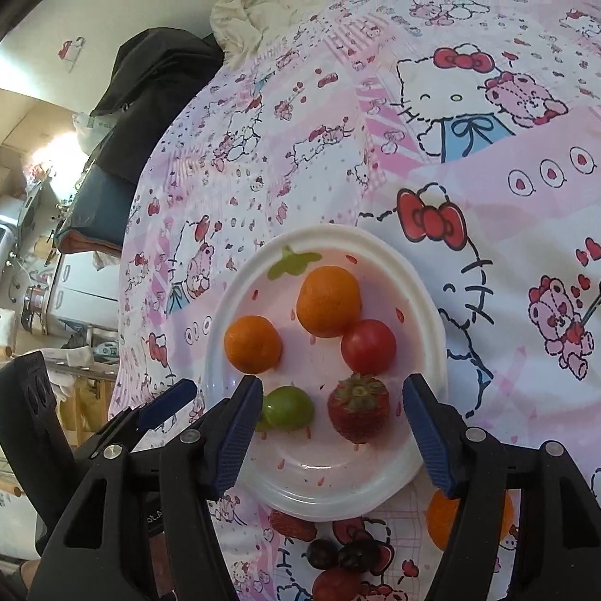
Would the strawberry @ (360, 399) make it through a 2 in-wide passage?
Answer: yes
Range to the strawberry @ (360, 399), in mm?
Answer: roughly 138 mm
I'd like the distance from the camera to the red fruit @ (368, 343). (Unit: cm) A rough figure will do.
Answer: roughly 15 cm
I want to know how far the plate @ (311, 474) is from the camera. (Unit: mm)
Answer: roughly 172 mm
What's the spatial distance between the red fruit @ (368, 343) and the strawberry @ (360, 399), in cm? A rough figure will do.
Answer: roughly 3 cm
